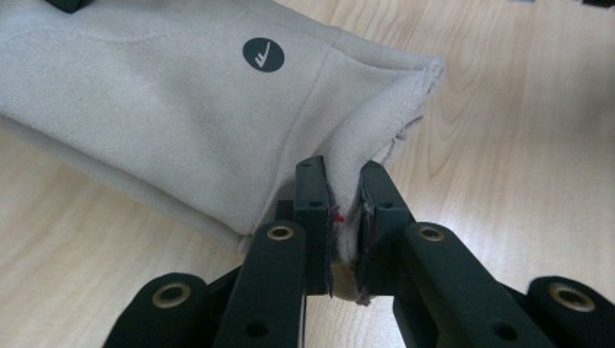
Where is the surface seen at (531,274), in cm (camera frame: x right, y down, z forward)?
(12.8, 5.7, 17.6)

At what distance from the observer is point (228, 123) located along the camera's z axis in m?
0.140

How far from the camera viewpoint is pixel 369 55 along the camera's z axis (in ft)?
0.542

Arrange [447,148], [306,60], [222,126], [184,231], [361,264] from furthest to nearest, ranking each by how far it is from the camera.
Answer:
[447,148] → [184,231] → [306,60] → [222,126] → [361,264]

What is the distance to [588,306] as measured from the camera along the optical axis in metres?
0.055

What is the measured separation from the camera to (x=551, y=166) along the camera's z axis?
208 mm

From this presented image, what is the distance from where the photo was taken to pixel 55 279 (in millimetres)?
171

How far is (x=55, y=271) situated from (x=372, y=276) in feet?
0.601

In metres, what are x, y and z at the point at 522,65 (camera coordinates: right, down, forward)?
(0.172, -0.085, 0.247)

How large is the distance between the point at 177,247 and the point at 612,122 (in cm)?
30.9

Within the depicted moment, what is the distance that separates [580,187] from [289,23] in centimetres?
21.1

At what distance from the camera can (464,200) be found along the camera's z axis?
19.6cm

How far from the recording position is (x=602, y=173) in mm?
207

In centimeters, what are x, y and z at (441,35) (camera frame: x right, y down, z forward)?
(11.3, -11.5, 26.0)

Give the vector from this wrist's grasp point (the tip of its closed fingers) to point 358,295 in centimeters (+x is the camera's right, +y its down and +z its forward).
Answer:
(0.4, 2.8, -2.4)

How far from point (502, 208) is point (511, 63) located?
0.422 ft

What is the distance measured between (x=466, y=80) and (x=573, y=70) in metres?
0.089

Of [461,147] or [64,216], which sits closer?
[64,216]

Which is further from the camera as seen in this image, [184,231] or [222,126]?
[184,231]

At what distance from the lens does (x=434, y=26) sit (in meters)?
0.265

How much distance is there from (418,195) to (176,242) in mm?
149

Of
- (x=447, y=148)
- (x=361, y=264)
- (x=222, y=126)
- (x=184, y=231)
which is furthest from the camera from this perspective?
(x=447, y=148)

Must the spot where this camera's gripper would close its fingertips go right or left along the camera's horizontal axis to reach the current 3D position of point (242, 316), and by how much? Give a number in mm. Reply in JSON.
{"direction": "left", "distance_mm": 21}

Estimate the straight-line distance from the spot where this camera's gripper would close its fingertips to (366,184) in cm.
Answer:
2.4

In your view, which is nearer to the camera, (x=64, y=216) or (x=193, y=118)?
(x=193, y=118)

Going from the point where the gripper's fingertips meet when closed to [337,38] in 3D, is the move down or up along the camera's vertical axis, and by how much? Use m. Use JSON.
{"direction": "up", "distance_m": 0.081}

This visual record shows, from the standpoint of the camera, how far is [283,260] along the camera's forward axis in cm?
6.3
